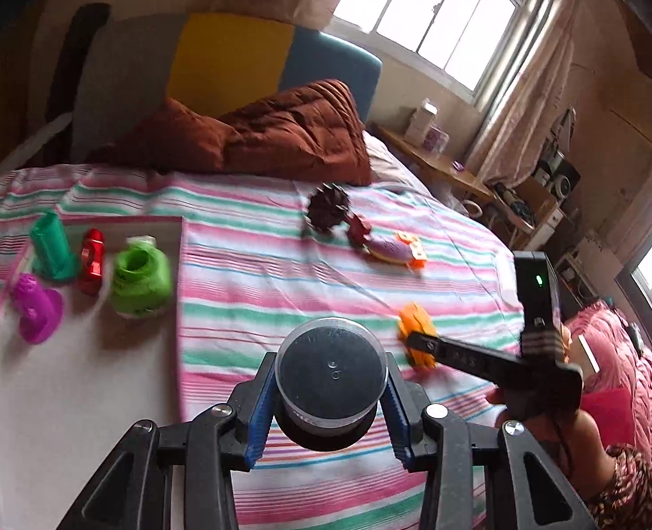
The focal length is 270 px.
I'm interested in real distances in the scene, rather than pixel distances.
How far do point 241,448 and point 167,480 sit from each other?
28mm

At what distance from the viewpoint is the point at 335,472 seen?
148 mm

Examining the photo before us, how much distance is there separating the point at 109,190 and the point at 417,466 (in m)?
0.424

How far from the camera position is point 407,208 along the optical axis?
549 mm

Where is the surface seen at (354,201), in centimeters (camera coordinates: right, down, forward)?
(5.1, -11.2, 47.1)

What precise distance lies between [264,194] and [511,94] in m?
1.681

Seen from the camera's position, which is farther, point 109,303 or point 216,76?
point 216,76

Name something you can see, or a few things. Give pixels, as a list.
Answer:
- white mat (69, 397)

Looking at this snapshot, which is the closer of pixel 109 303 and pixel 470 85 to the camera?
pixel 109 303

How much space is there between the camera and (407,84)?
3.832 feet

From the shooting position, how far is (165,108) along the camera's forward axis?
293mm

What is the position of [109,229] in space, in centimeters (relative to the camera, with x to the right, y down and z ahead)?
(-21.7, -4.0, 20.9)

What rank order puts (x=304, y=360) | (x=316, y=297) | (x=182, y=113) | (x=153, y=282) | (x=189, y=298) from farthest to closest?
(x=182, y=113) → (x=316, y=297) → (x=189, y=298) → (x=153, y=282) → (x=304, y=360)

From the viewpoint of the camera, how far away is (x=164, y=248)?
23.0 centimetres

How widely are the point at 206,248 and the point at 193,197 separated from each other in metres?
0.102

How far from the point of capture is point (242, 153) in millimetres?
384

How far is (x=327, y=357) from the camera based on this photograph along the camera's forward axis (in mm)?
95

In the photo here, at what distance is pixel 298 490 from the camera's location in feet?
0.428
